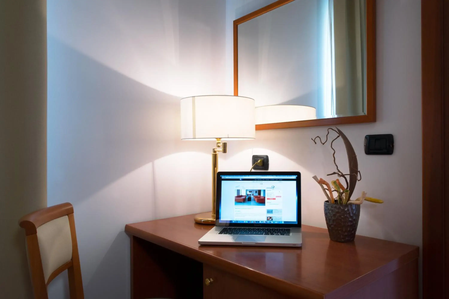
Before the grasp: does the decorative ceramic pot fit within a 0.07 meters grip aperture? (yes/no)
Answer:
No
Before the grasp: does the laptop fit within a 0.7 meters grip aperture? (yes/no)
Answer:
Yes
Before the grasp: does the table lamp fit within a 0.6 meters grip aperture? (yes/no)
Answer:
Yes
How far off is the laptop keyboard from whoever took this picture (m)?
Answer:
1.71
